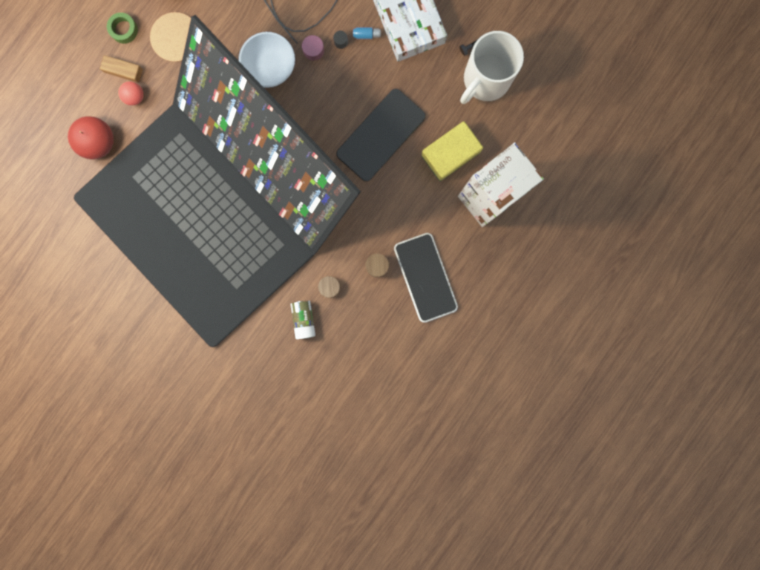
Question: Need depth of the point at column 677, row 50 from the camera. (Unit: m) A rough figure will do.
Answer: 1.3 meters from the camera.

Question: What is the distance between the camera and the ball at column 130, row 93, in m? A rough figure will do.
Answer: About 1.2 meters from the camera.

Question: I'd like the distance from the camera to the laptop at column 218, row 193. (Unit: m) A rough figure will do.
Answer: Approximately 1.2 meters.

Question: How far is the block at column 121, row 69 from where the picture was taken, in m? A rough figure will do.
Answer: 1.2 meters from the camera.

